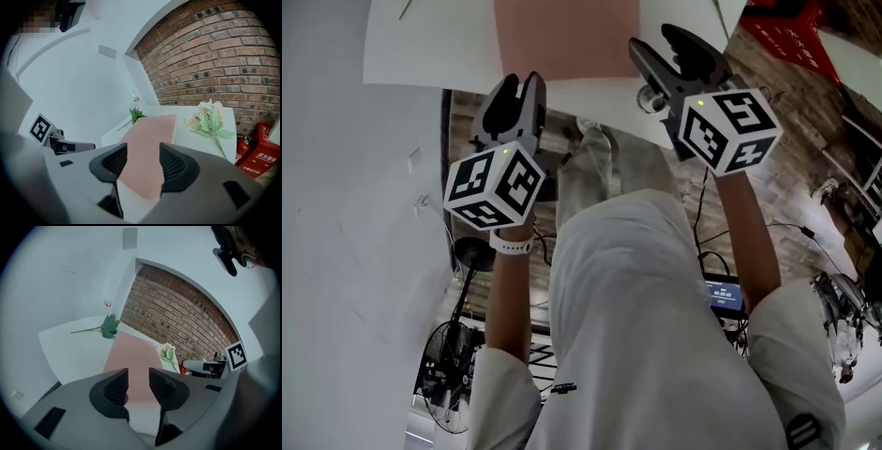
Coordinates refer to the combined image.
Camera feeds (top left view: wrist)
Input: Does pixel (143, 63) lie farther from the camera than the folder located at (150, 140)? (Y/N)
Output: Y.
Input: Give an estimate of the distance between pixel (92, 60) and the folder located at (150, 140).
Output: 98.9 cm.
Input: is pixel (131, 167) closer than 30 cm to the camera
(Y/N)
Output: Y.
